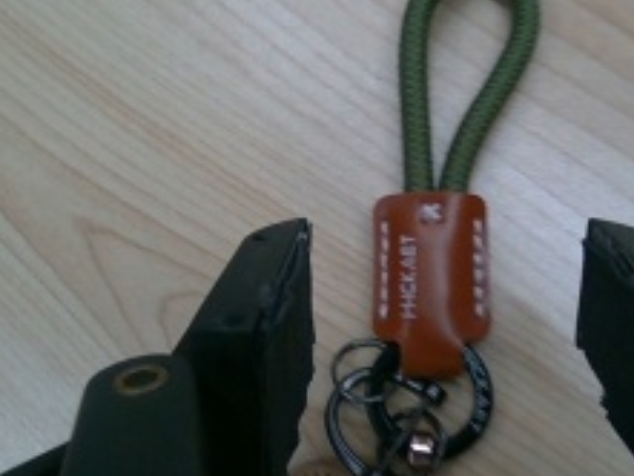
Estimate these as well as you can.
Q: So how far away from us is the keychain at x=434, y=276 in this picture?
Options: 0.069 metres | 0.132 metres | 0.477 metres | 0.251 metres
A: 0.132 metres
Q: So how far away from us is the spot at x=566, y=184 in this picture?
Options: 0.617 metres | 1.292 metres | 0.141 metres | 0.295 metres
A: 0.141 metres
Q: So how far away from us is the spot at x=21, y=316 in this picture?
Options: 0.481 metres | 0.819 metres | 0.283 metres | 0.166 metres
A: 0.166 metres
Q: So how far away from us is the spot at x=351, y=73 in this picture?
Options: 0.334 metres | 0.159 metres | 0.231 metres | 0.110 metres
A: 0.159 metres
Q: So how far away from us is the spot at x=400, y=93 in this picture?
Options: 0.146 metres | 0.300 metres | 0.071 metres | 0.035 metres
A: 0.146 metres
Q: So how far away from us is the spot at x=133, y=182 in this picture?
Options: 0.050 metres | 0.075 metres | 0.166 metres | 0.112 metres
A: 0.166 metres
